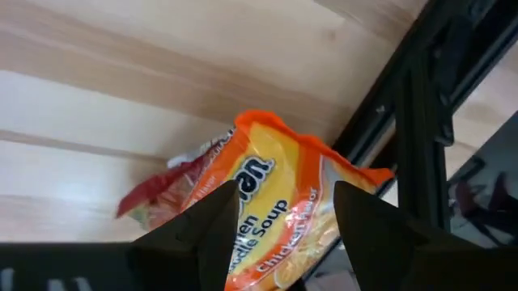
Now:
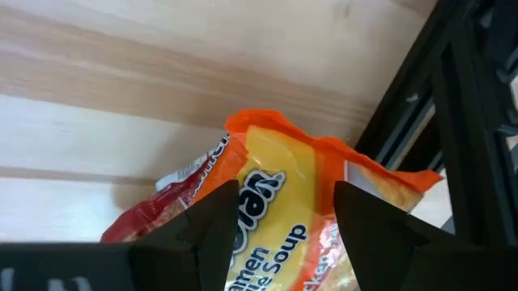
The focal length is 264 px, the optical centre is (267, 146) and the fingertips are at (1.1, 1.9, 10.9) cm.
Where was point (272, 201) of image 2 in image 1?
[263, 181]
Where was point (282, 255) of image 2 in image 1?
[267, 223]
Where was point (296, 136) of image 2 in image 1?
[287, 133]
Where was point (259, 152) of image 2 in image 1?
[257, 143]
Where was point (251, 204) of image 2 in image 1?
[245, 183]
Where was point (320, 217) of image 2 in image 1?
[299, 195]
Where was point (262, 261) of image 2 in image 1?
[252, 226]
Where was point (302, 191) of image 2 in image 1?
[286, 175]
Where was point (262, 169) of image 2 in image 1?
[258, 156]
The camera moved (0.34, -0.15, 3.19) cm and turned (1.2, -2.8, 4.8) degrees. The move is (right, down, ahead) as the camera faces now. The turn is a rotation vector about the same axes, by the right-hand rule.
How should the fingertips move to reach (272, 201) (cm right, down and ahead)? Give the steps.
In image 1: (263, 181)
Lens distortion: small
Corrected for the turn = (263, 181) rotated by (-1.2, 2.8, -4.8) degrees = (279, 186)
Parallax in y = 186 - 201 = -15 px
Pixels from centre = 186 - 146 = 40 px
Depth = (focal length · move down - pixels from centre · move ahead) / parallax = (264 · (-0.15) - 40 · 3.19) / (-15) = (-39.6 - 127.6) / (-15) = -167.2 / (-15) = 11.1 cm
Right of the camera = (x - centre x) · depth / focal length = (272 - 267) · 11.1 / 264 = 0.2 cm
Down from the camera = (y - centre y) · depth / focal length = (201 - 146) · 11.1 / 264 = 2.3 cm
From the fingertips = (right, down, depth) - fingertips = (0.2, 2.3, 11.1) - (1.1, 1.9, 10.9) = (-0.9, 0.4, 0.2) cm
Would closing now pinch that exact spot? yes
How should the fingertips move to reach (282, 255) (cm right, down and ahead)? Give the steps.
In image 1: (267, 223)
Lens distortion: small
Corrected for the turn = (267, 223) rotated by (-1.2, 2.8, -4.8) degrees = (287, 228)
Parallax in y = 228 - 255 = -27 px
Pixels from centre = 228 - 146 = 82 px
Depth = (focal length · move down - pixels from centre · move ahead) / parallax = (264 · (-0.15) - 82 · 3.19) / (-27) = (-39.6 - 261.58) / (-27) = -301.18 / (-27) = 11.2 cm
Right of the camera = (x - centre x) · depth / focal length = (282 - 267) · 11.2 / 264 = 0.6 cm
Down from the camera = (y - centre y) · depth / focal length = (255 - 146) · 11.2 / 264 = 4.6 cm
From the fingertips = (right, down, depth) - fingertips = (0.6, 4.6, 11.2) - (1.1, 1.9, 10.9) = (-0.5, 2.7, 0.3) cm
Would closing now pinch that exact spot? no
